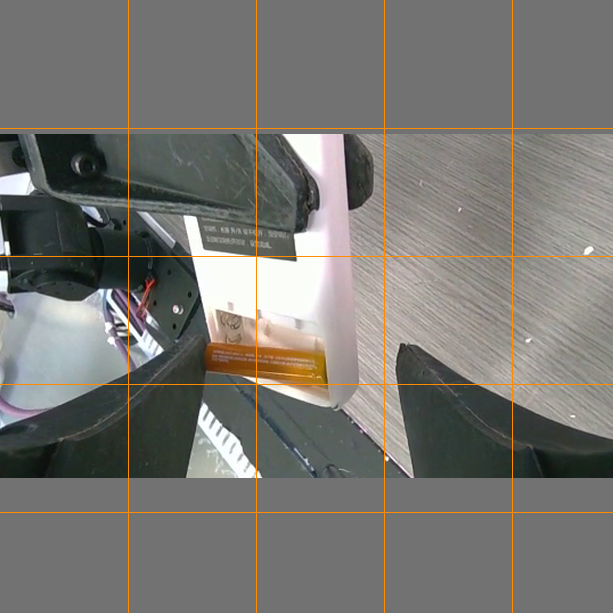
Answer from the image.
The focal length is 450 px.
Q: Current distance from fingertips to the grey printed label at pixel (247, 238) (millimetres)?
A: 45 millimetres
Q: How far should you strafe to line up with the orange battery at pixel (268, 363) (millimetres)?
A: 10 millimetres to the left
